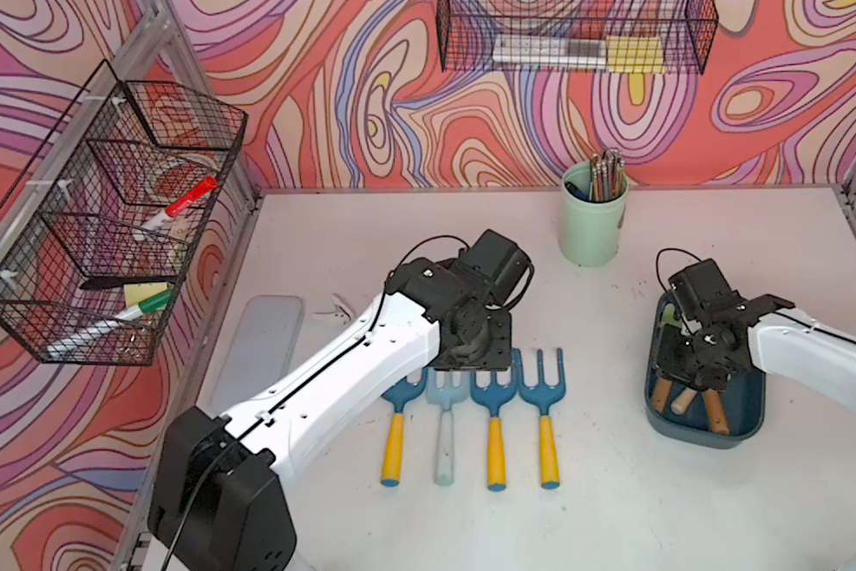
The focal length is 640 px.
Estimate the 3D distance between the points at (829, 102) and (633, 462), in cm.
71.8
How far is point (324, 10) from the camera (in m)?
0.992
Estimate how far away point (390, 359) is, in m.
0.517
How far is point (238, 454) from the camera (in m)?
0.460
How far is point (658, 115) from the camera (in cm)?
115.2
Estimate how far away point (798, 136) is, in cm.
118.4
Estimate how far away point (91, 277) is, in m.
0.766
